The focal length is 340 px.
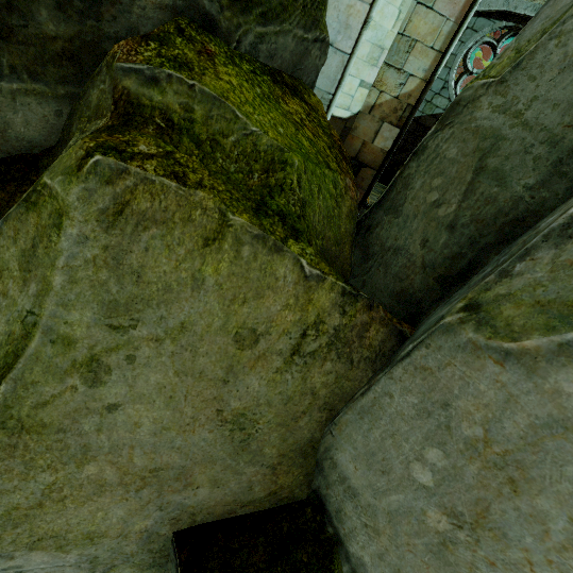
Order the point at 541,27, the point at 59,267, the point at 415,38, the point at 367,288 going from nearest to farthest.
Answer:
the point at 59,267 < the point at 541,27 < the point at 367,288 < the point at 415,38

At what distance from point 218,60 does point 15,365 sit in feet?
5.83

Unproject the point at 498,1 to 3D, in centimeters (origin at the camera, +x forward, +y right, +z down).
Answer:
(1141, 694, -936)

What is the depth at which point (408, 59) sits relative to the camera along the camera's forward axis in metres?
5.80

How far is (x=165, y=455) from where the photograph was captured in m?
1.54

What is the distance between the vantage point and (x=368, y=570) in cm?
146

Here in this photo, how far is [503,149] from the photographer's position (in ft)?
5.98

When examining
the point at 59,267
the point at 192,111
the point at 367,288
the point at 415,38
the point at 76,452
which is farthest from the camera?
the point at 415,38

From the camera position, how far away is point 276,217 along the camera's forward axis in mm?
1595

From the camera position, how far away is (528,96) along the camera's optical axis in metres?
1.76

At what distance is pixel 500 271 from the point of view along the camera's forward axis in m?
1.20

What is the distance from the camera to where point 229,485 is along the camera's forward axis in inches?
65.9

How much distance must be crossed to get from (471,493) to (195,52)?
2264mm

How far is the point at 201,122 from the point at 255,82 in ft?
1.97

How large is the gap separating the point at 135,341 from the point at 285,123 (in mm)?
1448

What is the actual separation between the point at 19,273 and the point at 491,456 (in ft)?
6.02

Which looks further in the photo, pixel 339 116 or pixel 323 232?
pixel 339 116

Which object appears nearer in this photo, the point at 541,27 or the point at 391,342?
the point at 391,342

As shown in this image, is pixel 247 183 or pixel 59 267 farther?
pixel 247 183

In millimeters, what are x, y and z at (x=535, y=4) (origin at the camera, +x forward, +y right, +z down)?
(11297, 8065, -9146)

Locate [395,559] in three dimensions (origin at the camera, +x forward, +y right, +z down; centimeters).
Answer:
(133, 43, 107)

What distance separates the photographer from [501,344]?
1055 mm

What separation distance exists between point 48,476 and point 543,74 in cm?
298
